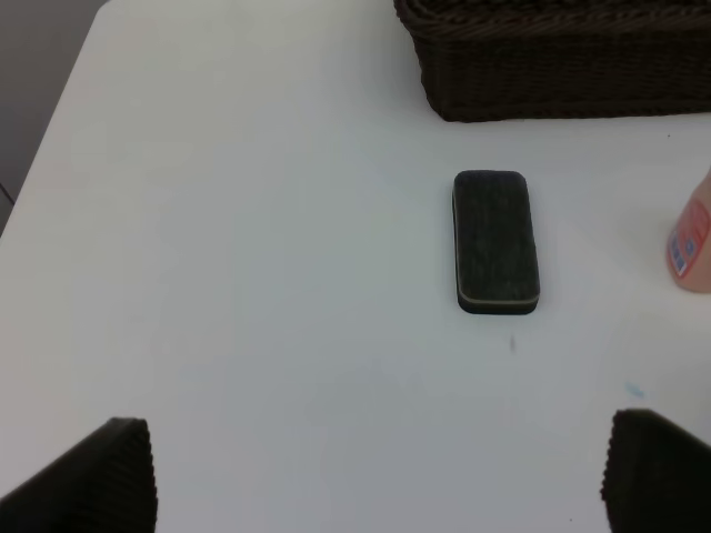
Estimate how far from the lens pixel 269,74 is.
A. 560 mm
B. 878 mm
A.
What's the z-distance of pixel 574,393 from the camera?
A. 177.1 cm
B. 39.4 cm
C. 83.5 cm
B.
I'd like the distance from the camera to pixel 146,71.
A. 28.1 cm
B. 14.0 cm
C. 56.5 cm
C.
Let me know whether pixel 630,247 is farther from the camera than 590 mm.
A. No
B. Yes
A.
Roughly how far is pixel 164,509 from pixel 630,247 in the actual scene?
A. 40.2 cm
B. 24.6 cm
A.
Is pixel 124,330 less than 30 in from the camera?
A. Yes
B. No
A.
